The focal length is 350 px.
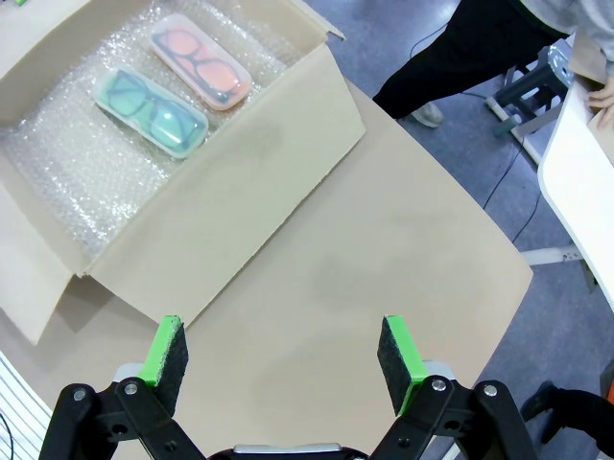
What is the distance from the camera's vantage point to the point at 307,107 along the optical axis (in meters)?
0.354

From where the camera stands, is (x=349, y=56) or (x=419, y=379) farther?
(x=349, y=56)

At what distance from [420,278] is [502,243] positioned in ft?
0.523

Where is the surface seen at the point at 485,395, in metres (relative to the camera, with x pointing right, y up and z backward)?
(0.054, -0.048, -0.088)

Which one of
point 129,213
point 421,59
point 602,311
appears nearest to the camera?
point 129,213

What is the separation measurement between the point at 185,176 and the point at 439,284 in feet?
1.111

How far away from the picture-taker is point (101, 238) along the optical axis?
34.6cm

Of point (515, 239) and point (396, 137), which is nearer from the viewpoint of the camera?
point (396, 137)

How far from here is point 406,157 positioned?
451 mm

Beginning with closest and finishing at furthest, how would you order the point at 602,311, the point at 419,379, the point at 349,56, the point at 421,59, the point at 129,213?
the point at 419,379, the point at 129,213, the point at 421,59, the point at 349,56, the point at 602,311

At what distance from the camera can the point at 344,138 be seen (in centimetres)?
39.8

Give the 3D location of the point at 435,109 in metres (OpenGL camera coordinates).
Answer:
(0.594, 0.593, -1.466)

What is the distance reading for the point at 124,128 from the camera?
37.4 centimetres

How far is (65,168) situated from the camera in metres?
0.350

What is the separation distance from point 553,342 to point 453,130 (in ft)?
4.163

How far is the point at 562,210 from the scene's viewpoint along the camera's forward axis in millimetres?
525

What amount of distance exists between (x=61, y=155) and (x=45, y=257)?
172mm

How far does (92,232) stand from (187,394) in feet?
0.707

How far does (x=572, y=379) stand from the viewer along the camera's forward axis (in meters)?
1.508

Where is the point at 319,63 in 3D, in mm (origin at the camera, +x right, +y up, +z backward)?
(14, 189, -346)

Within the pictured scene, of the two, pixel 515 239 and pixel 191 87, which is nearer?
pixel 191 87

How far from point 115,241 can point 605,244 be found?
866 mm

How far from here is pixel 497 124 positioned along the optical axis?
1623 mm
